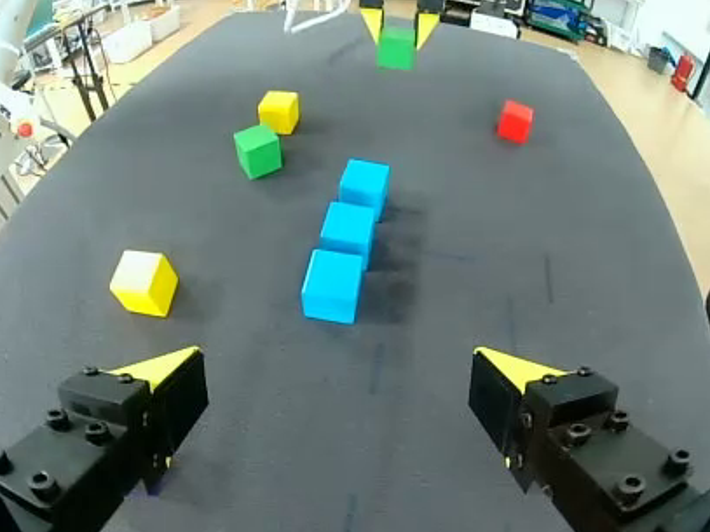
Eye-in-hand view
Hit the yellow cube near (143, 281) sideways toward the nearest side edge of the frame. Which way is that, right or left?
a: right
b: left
b
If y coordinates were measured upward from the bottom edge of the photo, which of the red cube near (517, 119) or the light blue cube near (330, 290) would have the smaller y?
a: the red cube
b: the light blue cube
b
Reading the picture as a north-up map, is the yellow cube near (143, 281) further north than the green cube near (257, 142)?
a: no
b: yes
a
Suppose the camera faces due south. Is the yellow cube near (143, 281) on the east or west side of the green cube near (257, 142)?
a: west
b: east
b
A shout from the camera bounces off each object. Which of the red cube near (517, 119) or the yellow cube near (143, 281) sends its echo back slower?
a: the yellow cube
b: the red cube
b
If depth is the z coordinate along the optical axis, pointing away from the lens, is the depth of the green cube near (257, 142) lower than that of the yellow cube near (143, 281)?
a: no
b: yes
a
